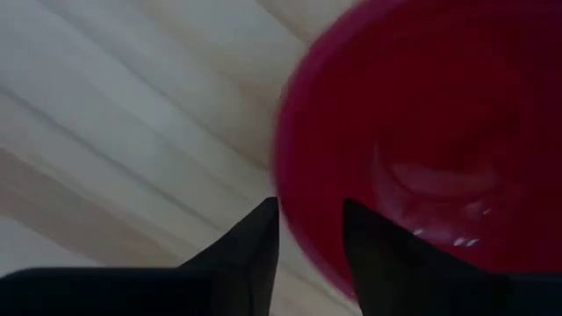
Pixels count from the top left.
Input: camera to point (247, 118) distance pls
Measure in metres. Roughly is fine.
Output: 0.12
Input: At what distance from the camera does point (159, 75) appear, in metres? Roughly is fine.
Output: 0.12
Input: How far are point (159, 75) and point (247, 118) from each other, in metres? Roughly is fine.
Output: 0.04
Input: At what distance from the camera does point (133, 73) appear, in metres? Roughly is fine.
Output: 0.12
